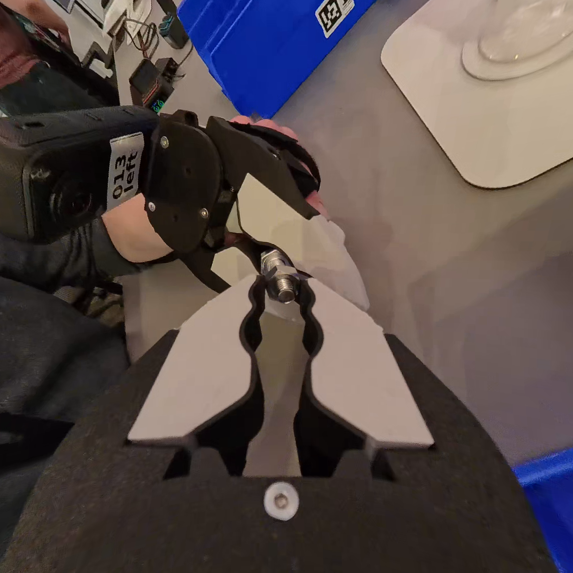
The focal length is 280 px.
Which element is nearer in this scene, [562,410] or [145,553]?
[145,553]

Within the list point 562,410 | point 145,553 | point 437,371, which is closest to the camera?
point 145,553

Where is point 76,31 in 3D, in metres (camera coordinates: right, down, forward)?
(-2.092, -2.505, 2.953)

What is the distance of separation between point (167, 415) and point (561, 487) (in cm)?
20.3

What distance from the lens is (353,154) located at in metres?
0.30

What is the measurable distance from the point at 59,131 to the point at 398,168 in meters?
0.24

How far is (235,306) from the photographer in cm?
10.3

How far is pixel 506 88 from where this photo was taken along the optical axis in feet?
0.75

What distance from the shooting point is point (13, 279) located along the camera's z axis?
32.9 centimetres

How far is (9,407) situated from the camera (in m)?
0.26

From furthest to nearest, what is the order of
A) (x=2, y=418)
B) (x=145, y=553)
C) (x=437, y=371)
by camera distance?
(x=2, y=418) > (x=437, y=371) > (x=145, y=553)

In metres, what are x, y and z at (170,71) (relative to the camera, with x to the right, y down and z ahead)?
(-0.311, -0.561, 0.786)

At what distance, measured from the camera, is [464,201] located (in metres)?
0.22

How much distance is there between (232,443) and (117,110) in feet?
0.57

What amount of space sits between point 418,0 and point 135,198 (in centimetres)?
36.3

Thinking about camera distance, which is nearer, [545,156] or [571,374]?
[571,374]

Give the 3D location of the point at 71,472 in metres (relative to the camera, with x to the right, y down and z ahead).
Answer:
(-0.043, 0.037, 0.052)

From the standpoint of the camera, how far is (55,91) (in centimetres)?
126.3

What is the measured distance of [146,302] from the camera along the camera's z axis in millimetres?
439

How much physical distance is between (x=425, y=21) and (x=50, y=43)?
1.76 meters

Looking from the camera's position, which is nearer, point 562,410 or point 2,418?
point 562,410

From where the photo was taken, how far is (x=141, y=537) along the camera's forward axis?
4.1cm

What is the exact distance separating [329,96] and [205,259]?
280 millimetres
